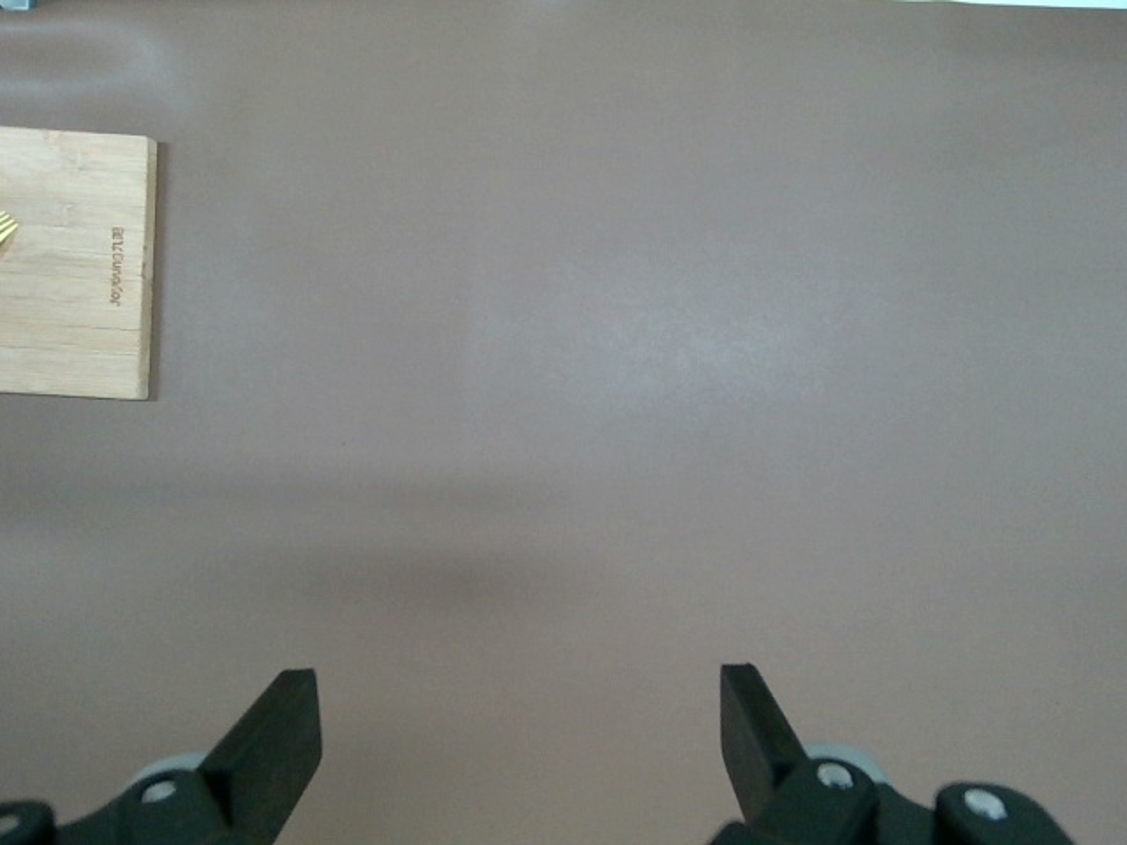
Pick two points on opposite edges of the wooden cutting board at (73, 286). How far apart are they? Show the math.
Real span: about 23.6 cm
Endpoints: (70, 395), (79, 133)
Apparent span = sqrt((79 - 70)^2 + (395 - 133)^2) = 262 px
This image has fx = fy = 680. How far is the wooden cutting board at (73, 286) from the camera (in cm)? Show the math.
Depth = focal length * real span / apparent span = 680 * 23.6 / 262 = 61.3 cm
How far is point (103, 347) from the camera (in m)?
0.616
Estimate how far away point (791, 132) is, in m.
0.617
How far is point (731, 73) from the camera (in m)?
0.614
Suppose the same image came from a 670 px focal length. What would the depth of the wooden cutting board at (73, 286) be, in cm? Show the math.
Depth = focal length * real span / apparent span = 670 * 23.6 / 262 = 60.4 cm
